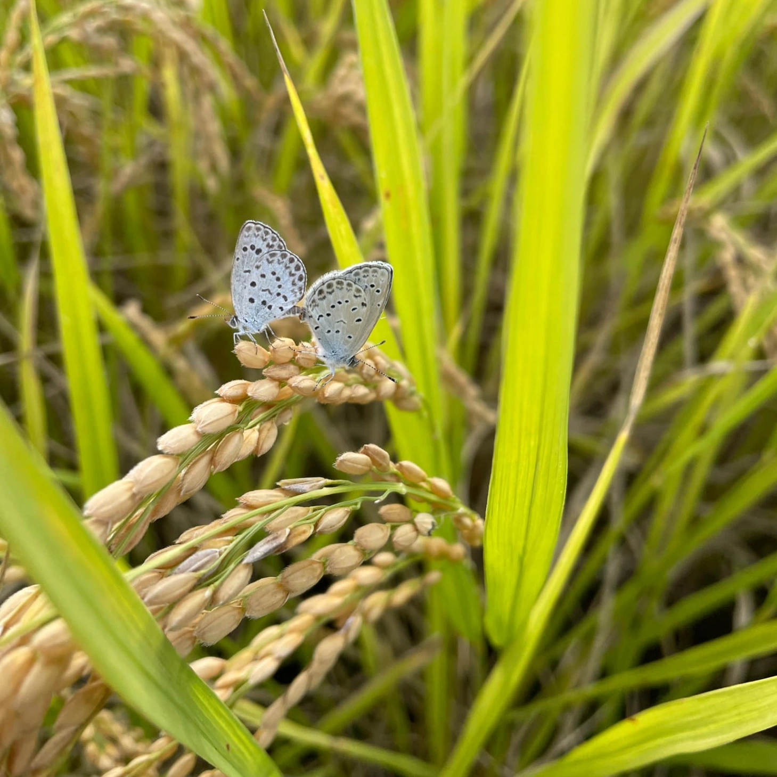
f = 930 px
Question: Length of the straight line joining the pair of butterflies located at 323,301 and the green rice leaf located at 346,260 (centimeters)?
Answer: Around 2 centimeters

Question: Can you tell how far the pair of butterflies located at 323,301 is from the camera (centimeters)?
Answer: Around 12 centimeters

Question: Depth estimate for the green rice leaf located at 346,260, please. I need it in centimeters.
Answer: Around 13 centimeters

